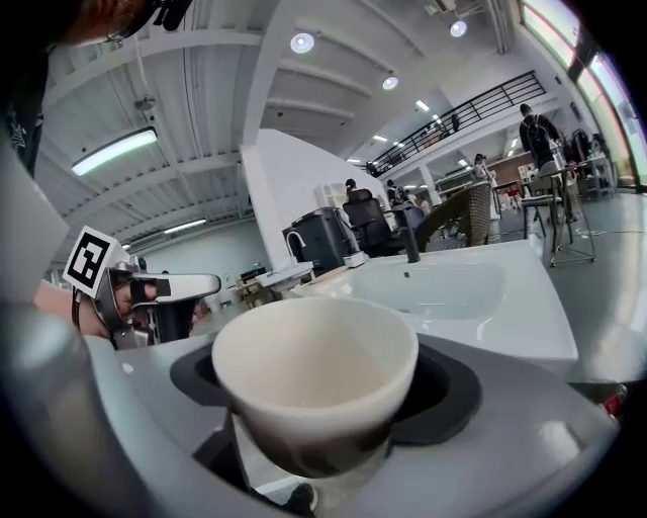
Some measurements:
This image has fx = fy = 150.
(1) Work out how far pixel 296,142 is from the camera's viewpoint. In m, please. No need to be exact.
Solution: 3.2m
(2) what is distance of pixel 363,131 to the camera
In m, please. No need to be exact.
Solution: 5.6m
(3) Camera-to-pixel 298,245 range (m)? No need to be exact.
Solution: 2.2m
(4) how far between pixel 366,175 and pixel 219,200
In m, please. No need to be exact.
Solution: 4.2m
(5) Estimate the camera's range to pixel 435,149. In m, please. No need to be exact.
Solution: 3.8m
